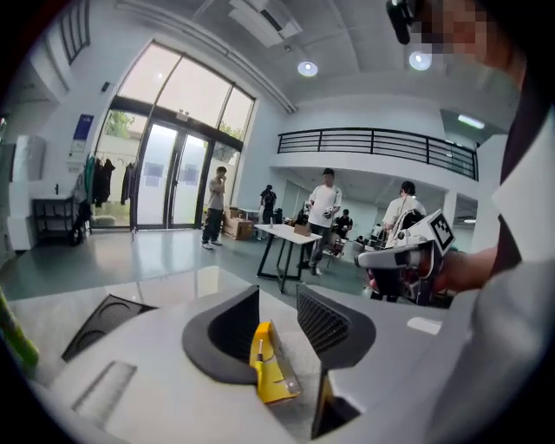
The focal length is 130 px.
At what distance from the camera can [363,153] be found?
2771mm

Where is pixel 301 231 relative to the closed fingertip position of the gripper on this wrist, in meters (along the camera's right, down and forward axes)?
(0.309, 0.087, 1.558)

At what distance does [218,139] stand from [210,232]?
2503 millimetres

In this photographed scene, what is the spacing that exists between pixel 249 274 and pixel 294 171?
4477 mm

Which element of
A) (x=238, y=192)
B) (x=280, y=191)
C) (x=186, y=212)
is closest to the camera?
(x=186, y=212)

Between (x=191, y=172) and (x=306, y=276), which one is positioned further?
(x=191, y=172)

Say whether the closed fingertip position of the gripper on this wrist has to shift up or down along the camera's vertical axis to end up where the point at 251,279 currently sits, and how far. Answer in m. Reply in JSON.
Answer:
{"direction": "down", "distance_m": 0.766}

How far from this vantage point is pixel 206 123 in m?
2.629

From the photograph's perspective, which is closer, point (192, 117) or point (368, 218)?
point (192, 117)

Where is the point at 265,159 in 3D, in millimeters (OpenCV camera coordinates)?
(-369, -2084, 4123)

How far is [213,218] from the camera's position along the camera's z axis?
2.297 m

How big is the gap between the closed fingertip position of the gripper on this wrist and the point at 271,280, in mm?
1876

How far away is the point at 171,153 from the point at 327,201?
3.386m

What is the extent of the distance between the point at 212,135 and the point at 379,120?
4513 millimetres

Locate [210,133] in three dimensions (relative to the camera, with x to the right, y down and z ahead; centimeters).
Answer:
(-168.4, -223.7, 273.2)

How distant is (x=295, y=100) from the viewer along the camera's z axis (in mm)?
3841

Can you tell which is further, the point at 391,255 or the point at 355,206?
the point at 355,206

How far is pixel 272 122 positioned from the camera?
3878 millimetres

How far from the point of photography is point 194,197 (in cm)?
296.9

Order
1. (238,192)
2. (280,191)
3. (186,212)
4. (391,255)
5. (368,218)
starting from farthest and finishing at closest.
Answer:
1. (368,218)
2. (280,191)
3. (238,192)
4. (186,212)
5. (391,255)

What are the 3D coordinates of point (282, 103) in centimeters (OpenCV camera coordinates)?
(19.1, -413.7, 366.7)

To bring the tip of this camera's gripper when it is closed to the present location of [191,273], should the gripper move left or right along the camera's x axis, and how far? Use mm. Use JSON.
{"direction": "left", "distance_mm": 376}

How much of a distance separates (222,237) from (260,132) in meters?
3.356

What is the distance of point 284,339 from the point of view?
0.293 meters

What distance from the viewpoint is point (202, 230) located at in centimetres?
323.9

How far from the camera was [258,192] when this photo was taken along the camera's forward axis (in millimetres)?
4308

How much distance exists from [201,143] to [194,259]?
9.022ft
